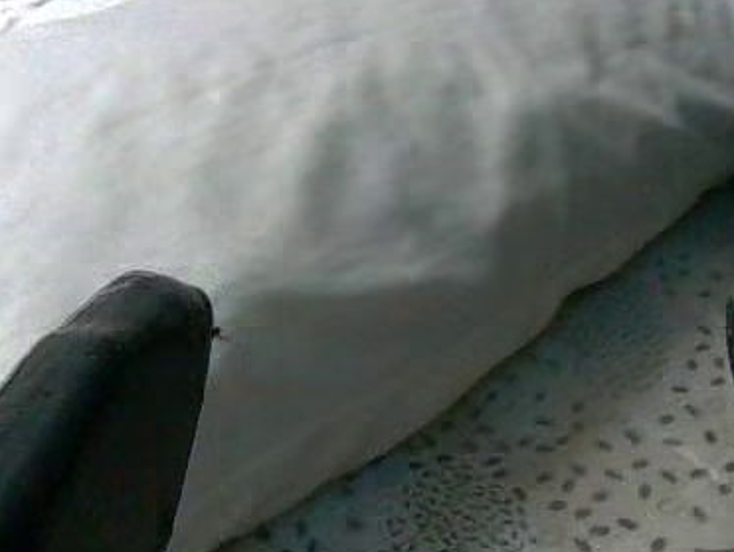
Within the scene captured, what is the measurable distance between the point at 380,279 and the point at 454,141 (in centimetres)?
7.6

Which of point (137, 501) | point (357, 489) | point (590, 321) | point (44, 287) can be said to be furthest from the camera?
point (590, 321)

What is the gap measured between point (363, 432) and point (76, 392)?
0.267 m

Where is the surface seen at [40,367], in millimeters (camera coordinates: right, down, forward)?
(-29, 8, 73)

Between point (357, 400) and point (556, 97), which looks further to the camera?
point (556, 97)

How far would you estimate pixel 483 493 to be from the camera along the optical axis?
1.220ft

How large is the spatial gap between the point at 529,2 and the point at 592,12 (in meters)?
0.039

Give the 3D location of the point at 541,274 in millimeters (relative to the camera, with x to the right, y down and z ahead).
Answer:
(81, -1, 370)

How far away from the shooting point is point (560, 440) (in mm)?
394

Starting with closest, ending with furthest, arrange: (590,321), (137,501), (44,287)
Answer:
(137,501)
(44,287)
(590,321)

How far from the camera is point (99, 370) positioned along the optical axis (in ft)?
0.241

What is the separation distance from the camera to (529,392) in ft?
1.375

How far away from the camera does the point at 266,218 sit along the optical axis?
0.961 feet

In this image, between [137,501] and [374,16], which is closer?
[137,501]

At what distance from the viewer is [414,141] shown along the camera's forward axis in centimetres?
33.5

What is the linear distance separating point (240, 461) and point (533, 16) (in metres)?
0.265

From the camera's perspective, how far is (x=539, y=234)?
36.0cm

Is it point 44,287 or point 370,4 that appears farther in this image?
point 370,4

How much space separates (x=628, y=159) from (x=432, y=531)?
203 mm

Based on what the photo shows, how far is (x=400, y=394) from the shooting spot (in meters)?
0.333

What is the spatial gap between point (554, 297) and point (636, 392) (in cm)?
7.2

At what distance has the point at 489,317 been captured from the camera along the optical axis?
0.351 m

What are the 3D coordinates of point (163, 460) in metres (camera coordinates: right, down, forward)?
(-0.022, 0.020, 0.088)
